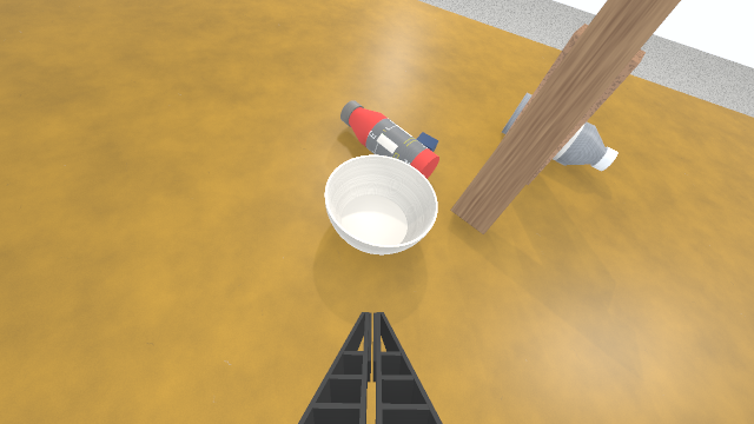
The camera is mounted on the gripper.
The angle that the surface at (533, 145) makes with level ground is 58 deg.
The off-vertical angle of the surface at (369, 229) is 90 deg.
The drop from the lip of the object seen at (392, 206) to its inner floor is 0.04 m.
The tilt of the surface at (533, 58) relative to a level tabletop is 0 deg.
